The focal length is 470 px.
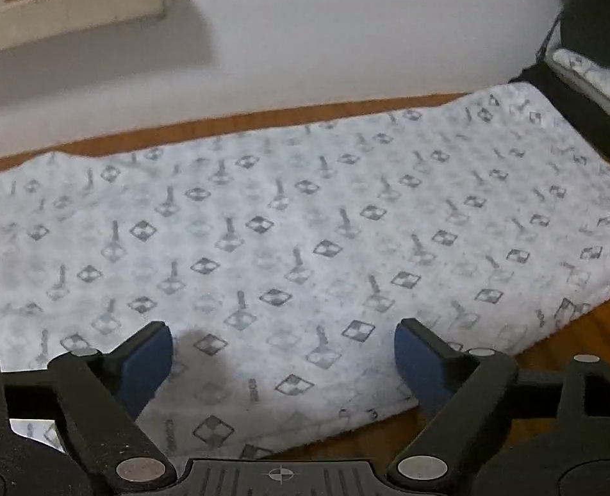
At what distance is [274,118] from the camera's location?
319 mm

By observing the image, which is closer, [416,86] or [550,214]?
[550,214]

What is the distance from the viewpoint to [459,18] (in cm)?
32.5

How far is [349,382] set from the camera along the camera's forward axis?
15.2 centimetres

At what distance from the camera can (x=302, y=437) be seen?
14.1cm

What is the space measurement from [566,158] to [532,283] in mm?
117

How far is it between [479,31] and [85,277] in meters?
0.33

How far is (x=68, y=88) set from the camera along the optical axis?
285 millimetres

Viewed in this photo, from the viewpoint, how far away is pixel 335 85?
0.34 metres

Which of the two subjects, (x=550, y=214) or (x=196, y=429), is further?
(x=550, y=214)

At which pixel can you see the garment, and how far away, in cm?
(273, 223), 21.7 cm

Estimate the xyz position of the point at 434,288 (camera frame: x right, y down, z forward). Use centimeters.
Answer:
(5.0, 1.6, 18.3)

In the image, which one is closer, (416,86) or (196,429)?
(196,429)

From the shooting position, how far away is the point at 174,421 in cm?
14.3

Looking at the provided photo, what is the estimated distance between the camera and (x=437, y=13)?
0.32 meters

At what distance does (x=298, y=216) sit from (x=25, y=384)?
0.15 m

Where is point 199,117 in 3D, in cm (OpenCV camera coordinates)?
(-7.4, -9.1, 32.3)

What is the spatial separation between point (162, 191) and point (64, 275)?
7.1 centimetres
